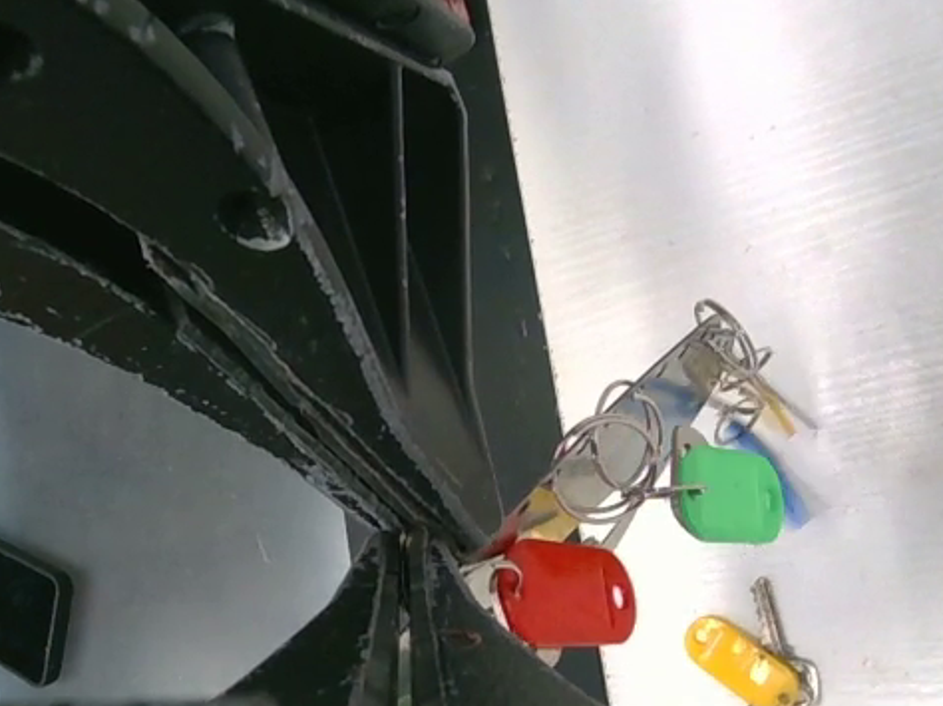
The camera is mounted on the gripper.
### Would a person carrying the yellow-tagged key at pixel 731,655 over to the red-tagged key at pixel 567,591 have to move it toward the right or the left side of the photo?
left

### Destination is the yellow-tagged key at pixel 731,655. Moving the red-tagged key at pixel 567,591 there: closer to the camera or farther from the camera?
farther

